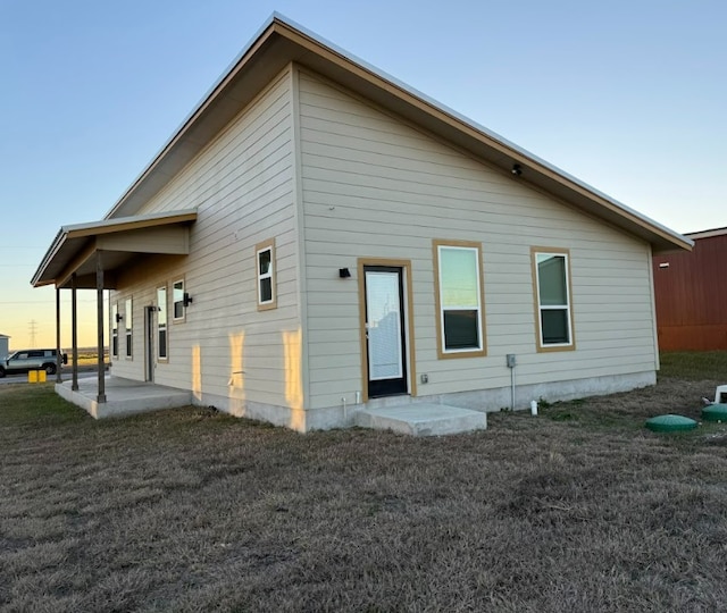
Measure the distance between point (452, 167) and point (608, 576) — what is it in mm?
6774

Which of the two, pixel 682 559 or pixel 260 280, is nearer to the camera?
pixel 682 559

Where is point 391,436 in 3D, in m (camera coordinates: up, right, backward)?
(-1.50, 0.32, -6.09)

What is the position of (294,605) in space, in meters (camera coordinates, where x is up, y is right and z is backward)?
(-1.39, -0.32, -2.45)

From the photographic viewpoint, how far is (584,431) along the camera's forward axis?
6.39 metres

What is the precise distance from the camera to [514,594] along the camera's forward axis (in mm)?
2463

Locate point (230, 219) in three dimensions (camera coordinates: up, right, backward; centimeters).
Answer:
(142, -217, -859)

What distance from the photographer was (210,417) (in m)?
8.34

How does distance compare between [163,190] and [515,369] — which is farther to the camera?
[163,190]

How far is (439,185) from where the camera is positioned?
8.19 m

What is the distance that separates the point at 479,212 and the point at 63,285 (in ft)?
35.9

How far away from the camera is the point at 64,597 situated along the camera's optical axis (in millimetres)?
2623

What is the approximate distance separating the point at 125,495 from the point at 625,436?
17.1 ft

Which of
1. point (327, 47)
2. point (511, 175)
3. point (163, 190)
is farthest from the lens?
point (163, 190)

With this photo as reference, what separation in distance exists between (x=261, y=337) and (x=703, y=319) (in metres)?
16.7

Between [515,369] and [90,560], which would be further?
[515,369]

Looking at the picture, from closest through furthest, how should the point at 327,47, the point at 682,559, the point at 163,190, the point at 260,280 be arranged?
the point at 682,559
the point at 327,47
the point at 260,280
the point at 163,190

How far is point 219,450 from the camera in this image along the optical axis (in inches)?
234

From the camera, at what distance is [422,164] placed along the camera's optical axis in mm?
8047

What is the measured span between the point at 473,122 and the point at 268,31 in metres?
3.25

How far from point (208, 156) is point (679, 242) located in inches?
367

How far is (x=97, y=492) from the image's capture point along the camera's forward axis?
14.9ft

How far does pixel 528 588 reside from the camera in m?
2.51
